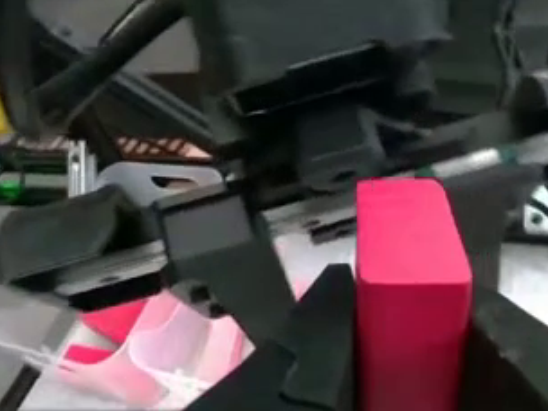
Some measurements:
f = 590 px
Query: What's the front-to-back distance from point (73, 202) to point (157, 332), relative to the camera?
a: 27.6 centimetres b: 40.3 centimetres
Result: a
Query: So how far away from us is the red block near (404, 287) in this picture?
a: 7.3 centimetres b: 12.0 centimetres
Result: a
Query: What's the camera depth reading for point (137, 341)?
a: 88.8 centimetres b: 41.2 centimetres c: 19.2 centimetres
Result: b
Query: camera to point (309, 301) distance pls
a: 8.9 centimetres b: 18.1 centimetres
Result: a
